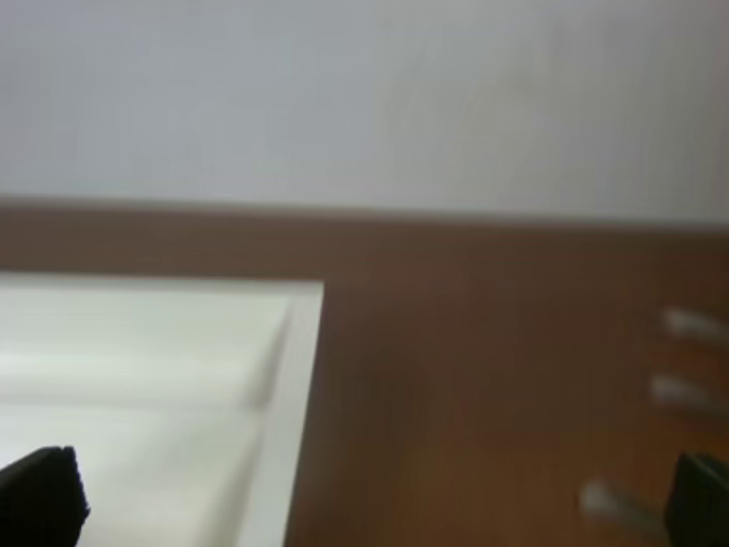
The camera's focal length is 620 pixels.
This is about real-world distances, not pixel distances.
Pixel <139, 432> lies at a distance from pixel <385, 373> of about 17.1 cm.
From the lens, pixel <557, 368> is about 42.3 cm away.
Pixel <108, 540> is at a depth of 29.2 cm.
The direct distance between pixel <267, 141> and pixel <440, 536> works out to 41.3 cm.
